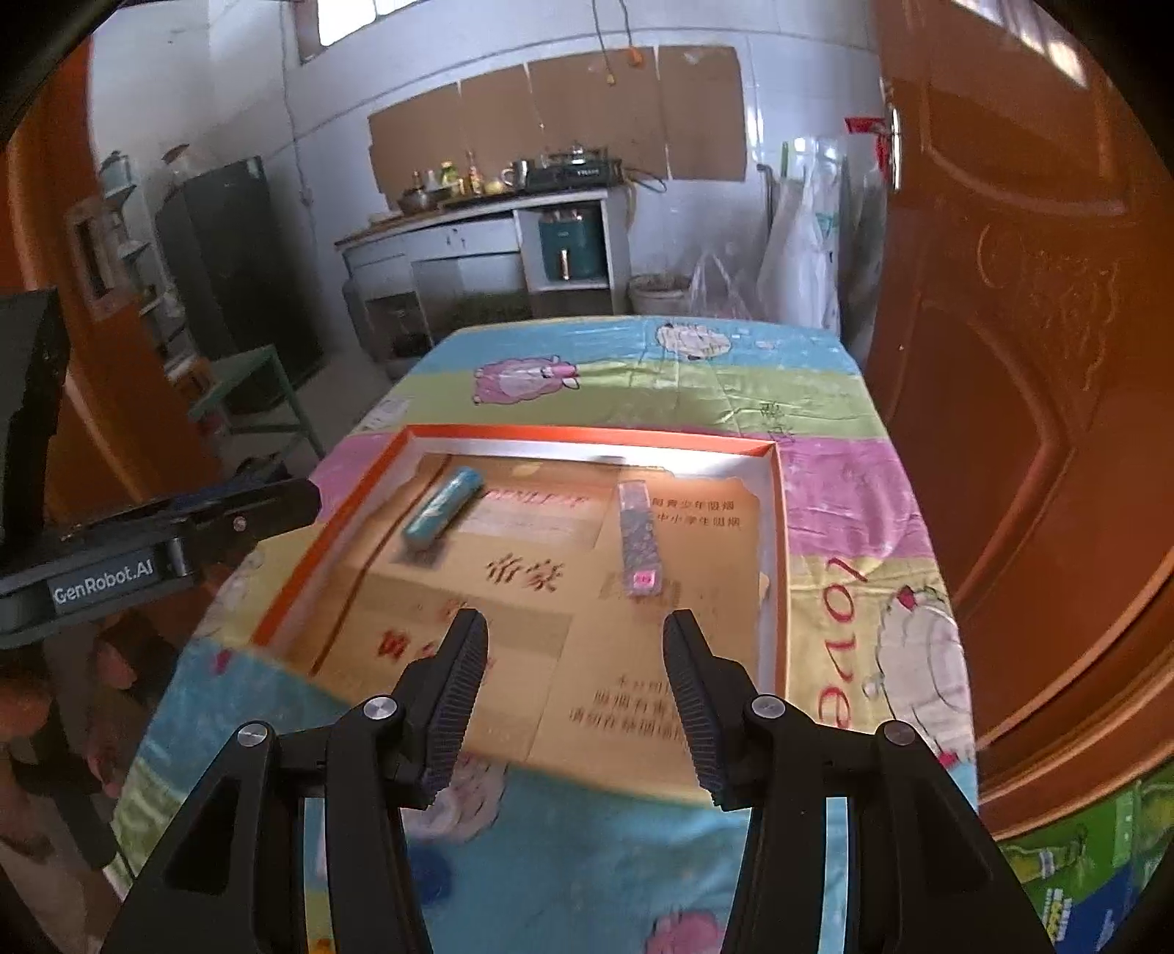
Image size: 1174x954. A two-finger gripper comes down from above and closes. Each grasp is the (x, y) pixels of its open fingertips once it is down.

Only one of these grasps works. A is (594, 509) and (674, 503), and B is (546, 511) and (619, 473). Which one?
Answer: A

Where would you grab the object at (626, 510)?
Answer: [[604, 542], [670, 535]]

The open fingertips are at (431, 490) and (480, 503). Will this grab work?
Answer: Yes

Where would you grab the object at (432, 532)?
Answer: [[424, 488], [466, 544]]

